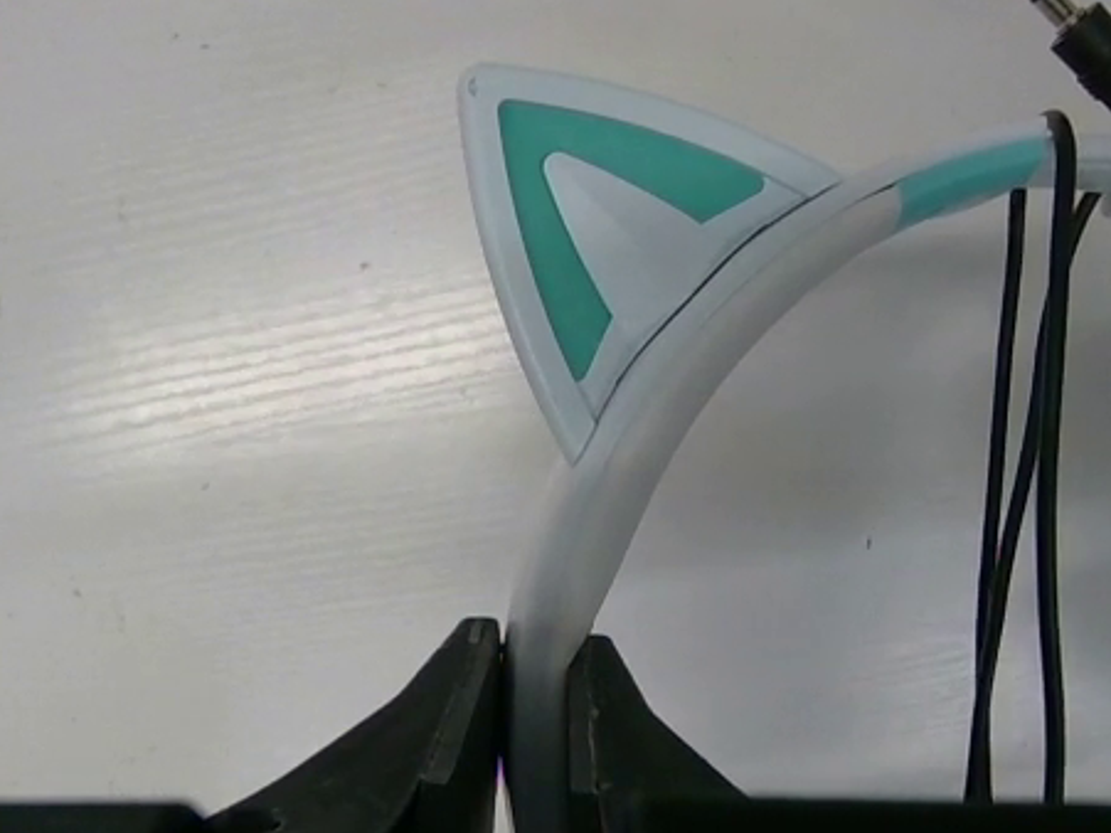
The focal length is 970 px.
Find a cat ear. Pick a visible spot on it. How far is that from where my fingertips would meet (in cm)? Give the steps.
Where the fingertips would meet: pixel (534, 647), depth ≈ 14.9 cm
Cat ear: pixel (614, 195), depth ≈ 12.3 cm
Ahead = object depth - fingertip depth = 12.3 - 14.9 = -2.6 cm
Right of the fingertips ≈ 1.1 cm
Down from the fingertips ≈ -6.0 cm
Straight-line distance = √(ahead² + right² + down²) = √((-2.6)² + 1.1² + (-6.0)²) = 6.6 cm
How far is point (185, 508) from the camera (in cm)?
32.4
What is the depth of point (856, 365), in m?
0.319
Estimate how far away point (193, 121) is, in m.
0.302
